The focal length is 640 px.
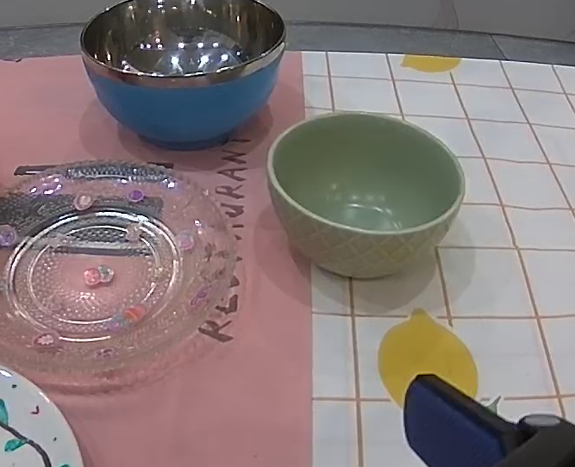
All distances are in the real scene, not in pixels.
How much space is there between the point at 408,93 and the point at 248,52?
13.5cm

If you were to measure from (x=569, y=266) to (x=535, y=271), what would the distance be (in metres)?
0.024

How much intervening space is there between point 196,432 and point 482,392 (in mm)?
132

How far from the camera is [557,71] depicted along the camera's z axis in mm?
515

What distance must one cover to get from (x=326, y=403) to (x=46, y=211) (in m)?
0.196

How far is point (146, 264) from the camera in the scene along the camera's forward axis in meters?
0.333

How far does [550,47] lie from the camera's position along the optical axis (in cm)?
148.1

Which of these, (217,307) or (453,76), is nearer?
(217,307)

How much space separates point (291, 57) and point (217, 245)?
222mm

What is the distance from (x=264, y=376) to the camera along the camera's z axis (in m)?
0.289

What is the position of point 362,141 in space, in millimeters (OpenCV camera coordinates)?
(42, -50, 353)

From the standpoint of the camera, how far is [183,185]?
0.380 metres

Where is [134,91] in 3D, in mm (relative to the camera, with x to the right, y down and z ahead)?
(-85, -80, 351)

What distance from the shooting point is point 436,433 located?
0.121m

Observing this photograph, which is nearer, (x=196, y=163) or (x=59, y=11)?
(x=196, y=163)

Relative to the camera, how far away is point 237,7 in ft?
1.381

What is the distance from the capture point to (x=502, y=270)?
345 mm

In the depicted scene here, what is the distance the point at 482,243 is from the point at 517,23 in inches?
51.59

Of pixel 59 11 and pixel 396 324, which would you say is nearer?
pixel 396 324

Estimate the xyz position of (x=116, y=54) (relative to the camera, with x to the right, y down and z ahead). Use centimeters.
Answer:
(-11.0, -11.8, 40.4)

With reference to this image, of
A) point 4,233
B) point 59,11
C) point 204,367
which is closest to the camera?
point 204,367

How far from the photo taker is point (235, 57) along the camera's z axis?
0.411m

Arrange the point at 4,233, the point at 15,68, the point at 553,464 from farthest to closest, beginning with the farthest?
the point at 15,68, the point at 4,233, the point at 553,464
